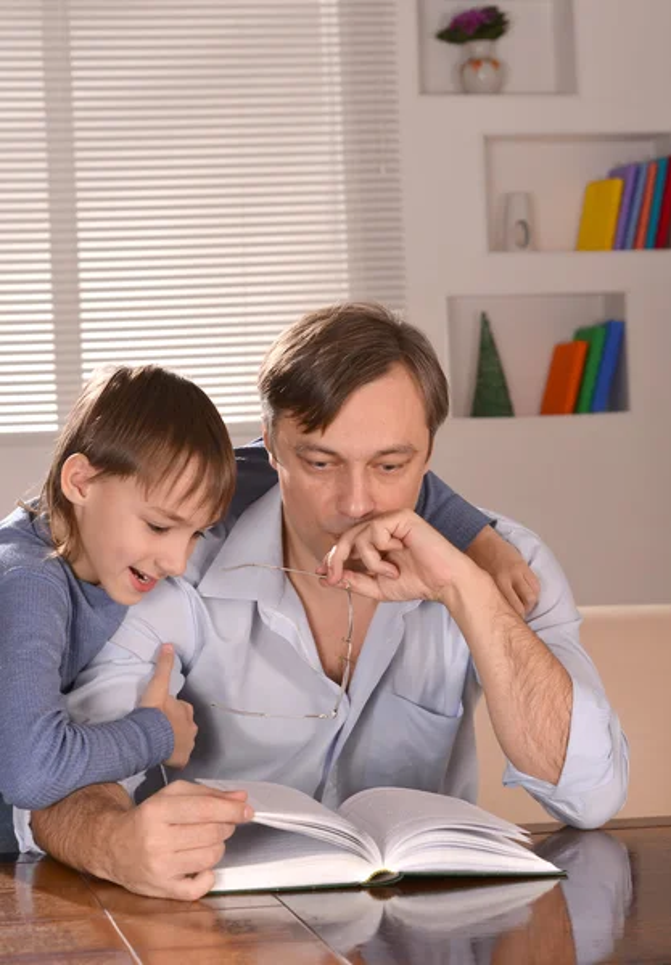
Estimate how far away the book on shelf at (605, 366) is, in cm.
481.2
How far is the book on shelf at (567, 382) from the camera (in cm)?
484.4
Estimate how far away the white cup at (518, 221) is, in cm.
480.5
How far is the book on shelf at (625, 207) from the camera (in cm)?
483.2
